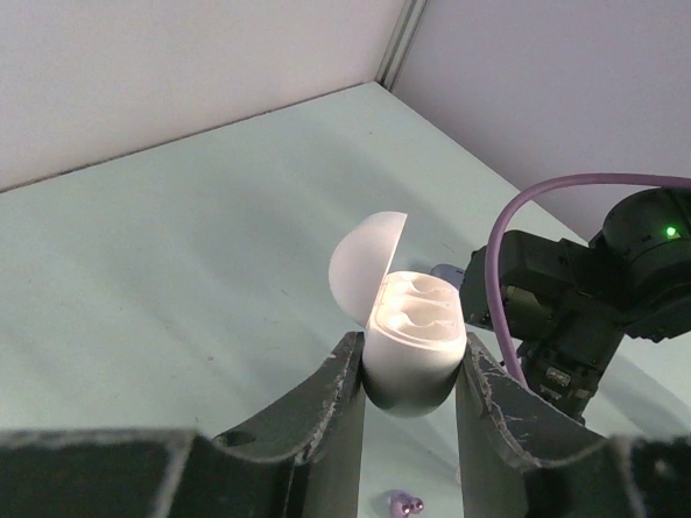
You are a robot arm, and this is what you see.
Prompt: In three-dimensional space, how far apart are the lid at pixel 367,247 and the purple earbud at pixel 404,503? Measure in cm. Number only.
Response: 35.2

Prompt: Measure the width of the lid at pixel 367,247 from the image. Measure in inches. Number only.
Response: 0.5

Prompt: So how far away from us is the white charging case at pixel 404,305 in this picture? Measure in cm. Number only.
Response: 12.2

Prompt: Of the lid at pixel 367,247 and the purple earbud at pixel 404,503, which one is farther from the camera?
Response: purple earbud

